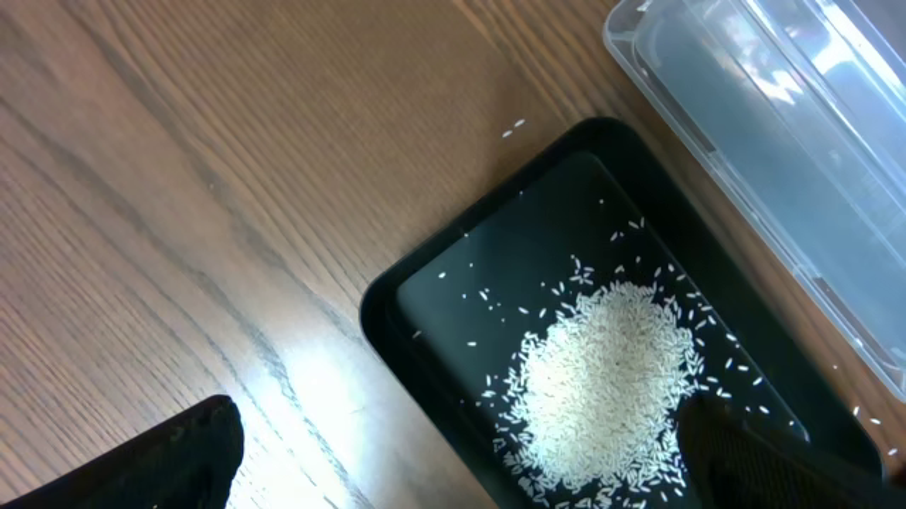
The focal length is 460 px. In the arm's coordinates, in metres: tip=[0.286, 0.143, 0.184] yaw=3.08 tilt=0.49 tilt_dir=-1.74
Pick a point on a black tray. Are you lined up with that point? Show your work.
Black tray: pixel (592, 185)
Spot straight below the gripper: (435, 320)
Gap right in the image ≈ 0.097 m
Gap up in the image ≈ 0.085 m
Image right, in the arm's axes = (cos(yaw), sin(yaw)) = (cos(3.08), sin(3.08)) = (-0.998, 0.062)
Image up, in the arm's axes = (-sin(yaw), cos(yaw)) = (-0.062, -0.998)
Move = gap right * image right + gap up * image up = 0.097 * (-0.998, 0.062) + 0.085 * (-0.062, -0.998) = (-0.102, -0.079) m
Target = tip + move = (0.286, 0.143) + (-0.102, -0.079) = (0.184, 0.064) m
Length of the move = sqrt((-0.102)^2 + (-0.079)^2) = 0.129 m
Lined up (within 0.02 m)? 0.129 >= 0.02, so no
